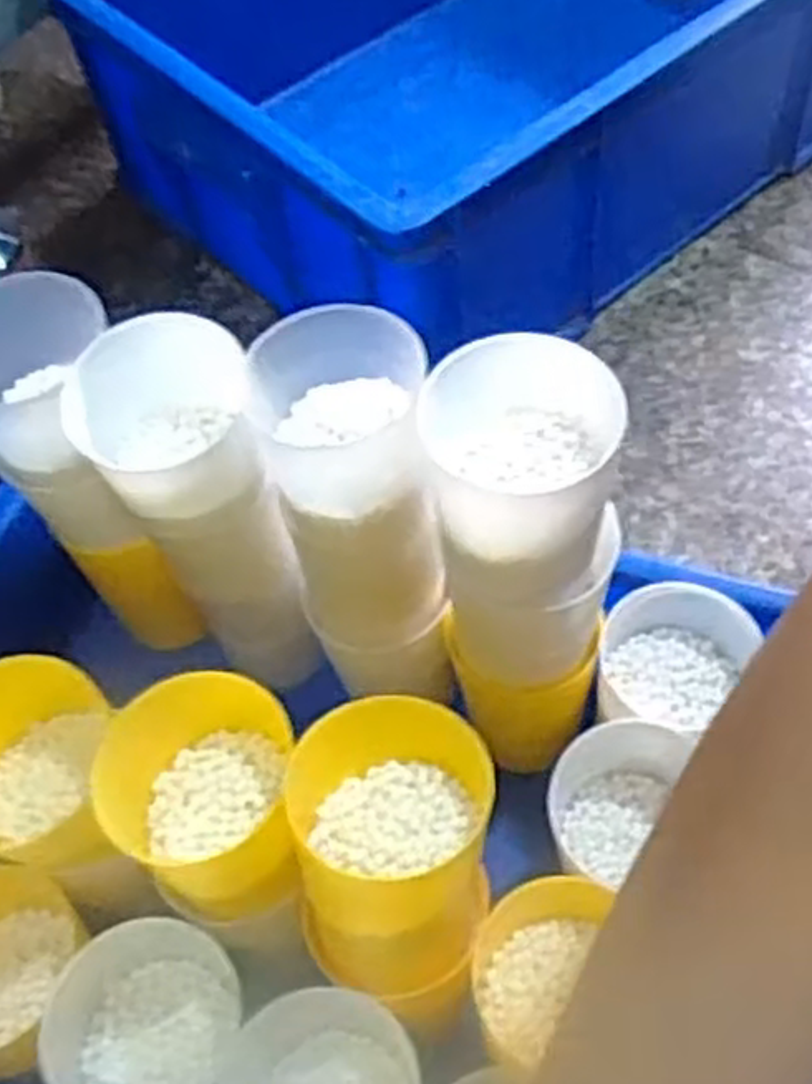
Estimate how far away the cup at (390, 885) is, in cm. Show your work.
Endpoints: (414, 698), (414, 1032)
Real size ≈ 11.4 cm
Size in the image = 1032 - 698 = 334 px
Focal length ≈ 1170 px
Distance from the camera = focal length · real size / size in the image = 1170 · 11.4 / 334 = 39.9 cm
